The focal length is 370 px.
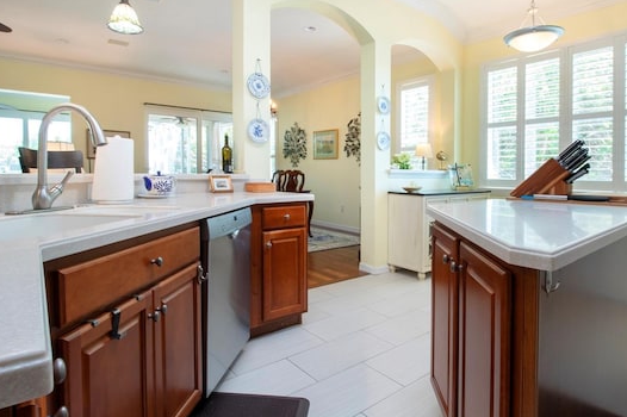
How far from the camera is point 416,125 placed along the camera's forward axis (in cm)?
529

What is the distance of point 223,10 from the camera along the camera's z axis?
13.4 feet

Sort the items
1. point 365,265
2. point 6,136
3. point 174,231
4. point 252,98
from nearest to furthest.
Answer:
point 174,231
point 252,98
point 365,265
point 6,136

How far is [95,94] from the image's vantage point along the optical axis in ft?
20.2

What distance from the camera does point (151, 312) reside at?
1.12 metres

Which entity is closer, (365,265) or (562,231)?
(562,231)

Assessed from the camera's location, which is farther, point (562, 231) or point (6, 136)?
point (6, 136)

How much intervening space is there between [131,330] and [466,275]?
0.99m

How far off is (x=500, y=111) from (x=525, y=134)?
42 centimetres

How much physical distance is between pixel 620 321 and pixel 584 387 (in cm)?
33

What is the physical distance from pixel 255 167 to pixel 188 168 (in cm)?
502

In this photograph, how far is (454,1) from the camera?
3.94 metres

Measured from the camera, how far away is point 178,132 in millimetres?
7097

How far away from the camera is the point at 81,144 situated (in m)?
6.09

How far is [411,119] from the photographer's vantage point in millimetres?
5354

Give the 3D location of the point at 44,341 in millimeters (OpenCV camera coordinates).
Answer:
(-251, 124, 343)

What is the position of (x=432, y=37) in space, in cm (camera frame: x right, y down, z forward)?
(135, -195, 419)

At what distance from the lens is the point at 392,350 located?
2.15 metres

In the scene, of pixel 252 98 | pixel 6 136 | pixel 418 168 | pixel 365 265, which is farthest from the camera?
pixel 6 136

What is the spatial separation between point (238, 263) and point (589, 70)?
4094 millimetres

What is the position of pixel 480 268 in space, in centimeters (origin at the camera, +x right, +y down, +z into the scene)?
(45, 16, 99)

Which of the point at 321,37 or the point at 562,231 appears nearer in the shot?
the point at 562,231

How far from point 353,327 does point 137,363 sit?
5.42ft
